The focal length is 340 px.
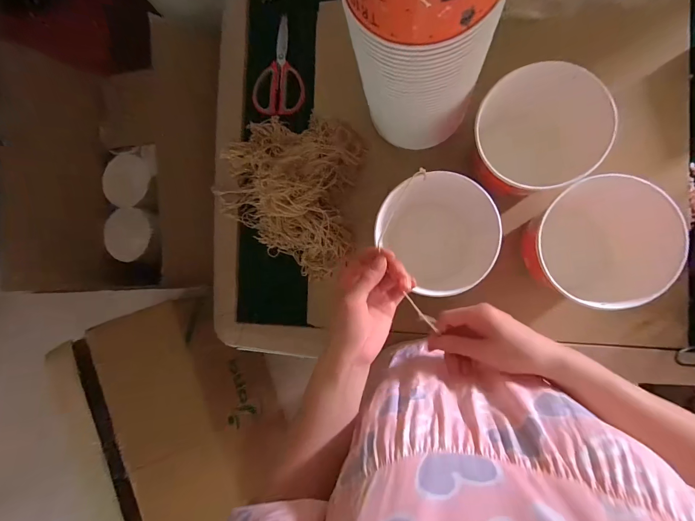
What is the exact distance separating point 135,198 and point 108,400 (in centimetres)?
59.7

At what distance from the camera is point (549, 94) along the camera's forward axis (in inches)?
18.08

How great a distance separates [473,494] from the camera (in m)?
0.231

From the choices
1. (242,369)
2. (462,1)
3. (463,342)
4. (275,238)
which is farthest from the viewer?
(242,369)

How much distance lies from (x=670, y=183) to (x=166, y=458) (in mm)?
1320

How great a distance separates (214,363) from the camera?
1.102 meters

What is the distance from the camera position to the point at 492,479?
0.787 ft

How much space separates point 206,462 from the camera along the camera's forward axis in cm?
103.6

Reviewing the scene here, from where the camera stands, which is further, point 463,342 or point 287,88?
point 287,88

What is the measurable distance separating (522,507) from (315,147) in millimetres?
513

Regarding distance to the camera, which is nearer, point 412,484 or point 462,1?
point 412,484

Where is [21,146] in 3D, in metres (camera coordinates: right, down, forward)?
(-0.817, -0.286, 0.858)

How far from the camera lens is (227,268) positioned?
0.648 metres

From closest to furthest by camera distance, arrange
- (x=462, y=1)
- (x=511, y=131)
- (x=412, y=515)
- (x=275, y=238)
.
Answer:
(x=412, y=515), (x=462, y=1), (x=511, y=131), (x=275, y=238)

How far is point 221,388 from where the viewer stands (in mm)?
1106

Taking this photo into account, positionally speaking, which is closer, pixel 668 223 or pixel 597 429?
pixel 597 429

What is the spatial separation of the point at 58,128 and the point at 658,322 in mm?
1374

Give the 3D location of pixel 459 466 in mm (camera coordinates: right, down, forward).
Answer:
(82, 151, 252)

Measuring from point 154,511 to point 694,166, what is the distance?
1.425 metres

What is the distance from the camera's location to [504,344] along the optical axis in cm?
35.0

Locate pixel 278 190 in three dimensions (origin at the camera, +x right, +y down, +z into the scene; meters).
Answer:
(-0.107, -0.108, 0.528)

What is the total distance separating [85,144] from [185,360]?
2.266 ft

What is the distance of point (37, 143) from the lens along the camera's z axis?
34.73 inches
